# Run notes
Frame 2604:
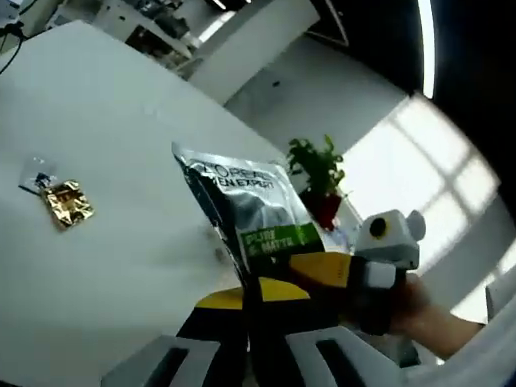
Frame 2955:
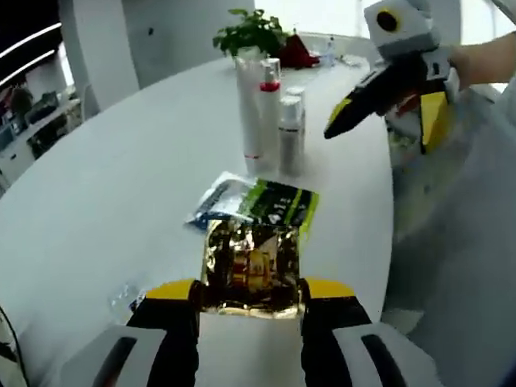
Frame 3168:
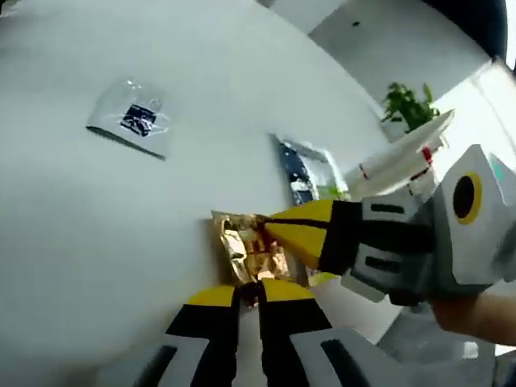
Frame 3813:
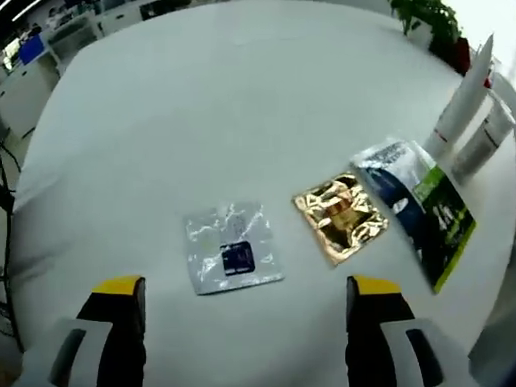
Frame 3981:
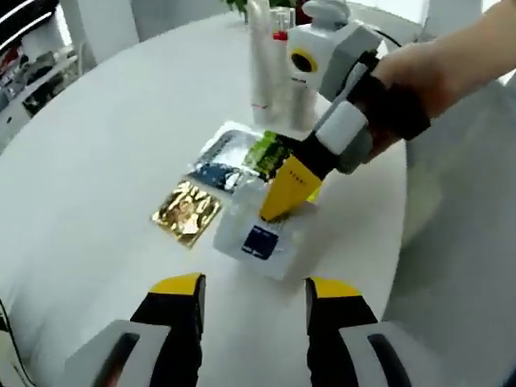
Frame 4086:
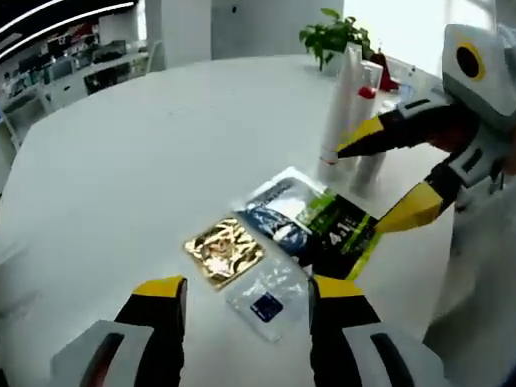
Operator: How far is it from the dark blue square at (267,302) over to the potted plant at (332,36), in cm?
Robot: 103.4 centimetres
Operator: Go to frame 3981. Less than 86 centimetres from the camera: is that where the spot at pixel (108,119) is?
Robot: Yes
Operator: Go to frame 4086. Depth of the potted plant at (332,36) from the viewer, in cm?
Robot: 72.7 centimetres
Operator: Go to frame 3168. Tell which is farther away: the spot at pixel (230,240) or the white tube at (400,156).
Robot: The white tube at (400,156)
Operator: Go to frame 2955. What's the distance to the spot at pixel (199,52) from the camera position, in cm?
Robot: 237.4 centimetres
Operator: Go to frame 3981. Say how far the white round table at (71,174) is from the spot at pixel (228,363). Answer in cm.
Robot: 37.1 centimetres
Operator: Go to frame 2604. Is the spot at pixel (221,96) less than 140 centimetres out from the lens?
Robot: No
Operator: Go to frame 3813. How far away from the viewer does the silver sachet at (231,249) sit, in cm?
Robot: 15.0 centimetres
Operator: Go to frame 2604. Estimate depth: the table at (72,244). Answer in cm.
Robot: 16.8 centimetres
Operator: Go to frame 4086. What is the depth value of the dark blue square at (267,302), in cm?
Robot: 17.5 centimetres
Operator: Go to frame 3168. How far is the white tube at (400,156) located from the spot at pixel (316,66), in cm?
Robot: 47.1 centimetres
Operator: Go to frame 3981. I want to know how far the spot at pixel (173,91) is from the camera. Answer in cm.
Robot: 39.1 centimetres
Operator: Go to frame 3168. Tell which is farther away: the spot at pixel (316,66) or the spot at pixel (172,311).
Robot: The spot at pixel (316,66)
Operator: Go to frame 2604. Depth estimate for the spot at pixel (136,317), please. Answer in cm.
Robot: 18.1 centimetres
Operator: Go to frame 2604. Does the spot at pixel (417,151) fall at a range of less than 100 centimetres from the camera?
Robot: No
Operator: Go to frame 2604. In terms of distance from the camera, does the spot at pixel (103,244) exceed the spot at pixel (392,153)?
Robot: No
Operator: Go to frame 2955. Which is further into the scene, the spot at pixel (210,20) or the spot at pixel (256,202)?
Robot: The spot at pixel (210,20)
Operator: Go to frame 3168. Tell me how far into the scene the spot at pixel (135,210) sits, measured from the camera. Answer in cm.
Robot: 10.7 centimetres
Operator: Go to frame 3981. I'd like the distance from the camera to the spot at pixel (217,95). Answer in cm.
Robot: 36.8 centimetres
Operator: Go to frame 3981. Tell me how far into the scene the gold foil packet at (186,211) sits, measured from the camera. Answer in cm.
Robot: 22.7 centimetres
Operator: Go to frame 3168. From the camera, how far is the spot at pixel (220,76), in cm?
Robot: 21.2 centimetres
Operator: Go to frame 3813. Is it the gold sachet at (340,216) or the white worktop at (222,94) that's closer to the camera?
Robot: The gold sachet
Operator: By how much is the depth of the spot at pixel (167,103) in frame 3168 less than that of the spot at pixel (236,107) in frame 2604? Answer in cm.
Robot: 351.9 centimetres
